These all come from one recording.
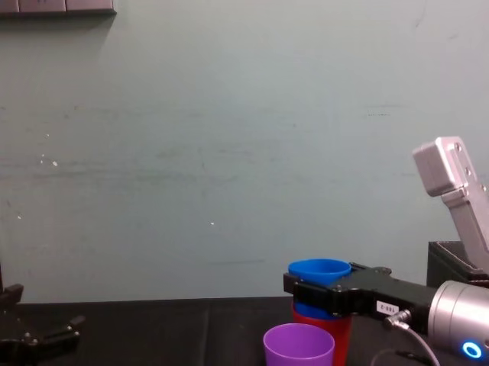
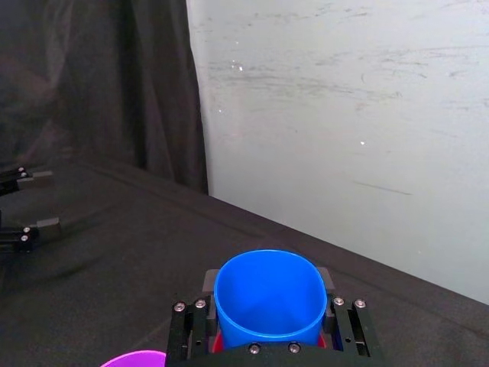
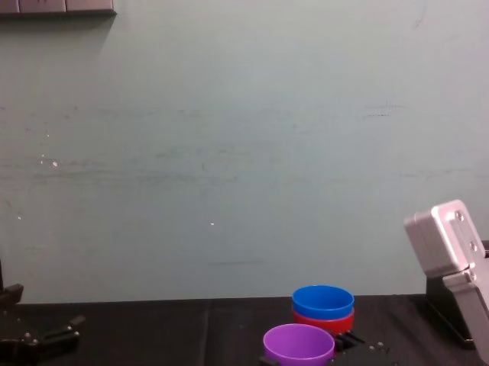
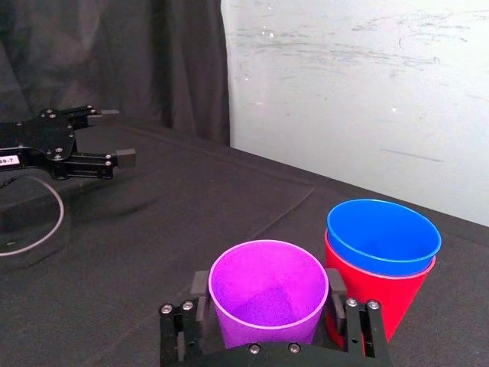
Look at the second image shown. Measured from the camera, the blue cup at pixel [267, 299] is 7.3 in away.
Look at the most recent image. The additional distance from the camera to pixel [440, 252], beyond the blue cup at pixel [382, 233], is 3.2 in.
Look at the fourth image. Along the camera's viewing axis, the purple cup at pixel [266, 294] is 7.6 in out.
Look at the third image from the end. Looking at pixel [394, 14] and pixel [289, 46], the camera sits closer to pixel [394, 14].
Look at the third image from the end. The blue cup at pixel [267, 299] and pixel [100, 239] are 12.4 in apart.
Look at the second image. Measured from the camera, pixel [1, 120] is 24.8 in away.
